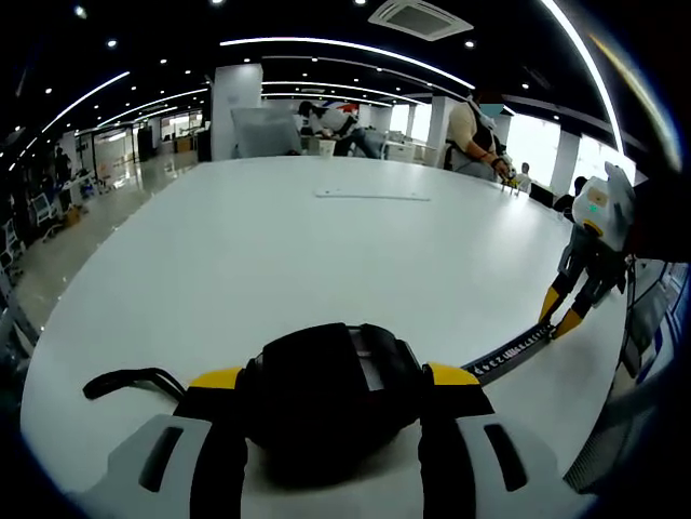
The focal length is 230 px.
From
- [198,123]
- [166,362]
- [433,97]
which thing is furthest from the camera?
[433,97]

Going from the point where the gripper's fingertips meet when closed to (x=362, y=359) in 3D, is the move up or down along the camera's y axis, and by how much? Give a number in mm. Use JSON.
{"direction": "up", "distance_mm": 23}

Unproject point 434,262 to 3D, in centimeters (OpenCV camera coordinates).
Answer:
(13.3, -0.2, 30.6)

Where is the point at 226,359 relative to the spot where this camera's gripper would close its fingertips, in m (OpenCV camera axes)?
(-0.095, 0.018, 0.040)

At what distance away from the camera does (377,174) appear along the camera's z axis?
29.84 inches

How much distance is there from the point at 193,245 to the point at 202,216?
0.371 ft

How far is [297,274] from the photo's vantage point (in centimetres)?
25.6

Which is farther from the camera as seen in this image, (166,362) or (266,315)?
(266,315)

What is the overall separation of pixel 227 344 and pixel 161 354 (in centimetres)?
6.7

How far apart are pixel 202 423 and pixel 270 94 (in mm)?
7416

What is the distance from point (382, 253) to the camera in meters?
0.311

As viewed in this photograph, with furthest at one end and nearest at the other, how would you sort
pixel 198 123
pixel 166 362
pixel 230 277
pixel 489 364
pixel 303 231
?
pixel 198 123 > pixel 303 231 > pixel 230 277 > pixel 489 364 > pixel 166 362

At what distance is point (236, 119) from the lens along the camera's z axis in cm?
83.6

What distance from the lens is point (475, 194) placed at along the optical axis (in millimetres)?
777

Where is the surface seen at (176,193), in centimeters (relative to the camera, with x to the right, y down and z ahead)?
(-45.4, -19.5, 49.1)

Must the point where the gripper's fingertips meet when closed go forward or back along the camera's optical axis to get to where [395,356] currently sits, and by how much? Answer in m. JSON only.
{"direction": "back", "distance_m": 0.031}

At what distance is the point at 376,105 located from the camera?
557.2 centimetres

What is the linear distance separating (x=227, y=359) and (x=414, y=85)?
7018mm

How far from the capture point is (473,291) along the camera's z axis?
0.257 m

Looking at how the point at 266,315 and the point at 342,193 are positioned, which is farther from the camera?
the point at 342,193

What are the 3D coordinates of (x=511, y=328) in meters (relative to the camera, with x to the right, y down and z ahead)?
(0.198, 0.075, 0.204)

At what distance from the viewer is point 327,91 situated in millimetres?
5344

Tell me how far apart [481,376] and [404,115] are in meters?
7.230

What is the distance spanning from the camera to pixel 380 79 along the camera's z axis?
4593 mm

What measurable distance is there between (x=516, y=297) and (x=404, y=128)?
274.50 inches

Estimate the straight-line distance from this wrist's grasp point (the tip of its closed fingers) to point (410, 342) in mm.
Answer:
96
